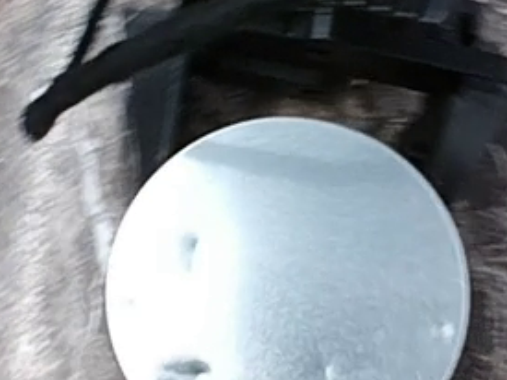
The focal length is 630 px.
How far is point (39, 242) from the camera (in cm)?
22.7
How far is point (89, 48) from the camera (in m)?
0.255
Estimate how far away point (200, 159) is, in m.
0.144
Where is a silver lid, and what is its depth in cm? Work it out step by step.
Pixel: (288, 290)
Endpoints: (117, 239), (460, 353)
Apparent span = √((460 − 117)² + (353 − 239)²) = 361 px
Actual span ≈ 8.3 cm
Depth = focal length × actual span ÷ apparent span = 630 × 8.3 ÷ 361 = 14.5 cm
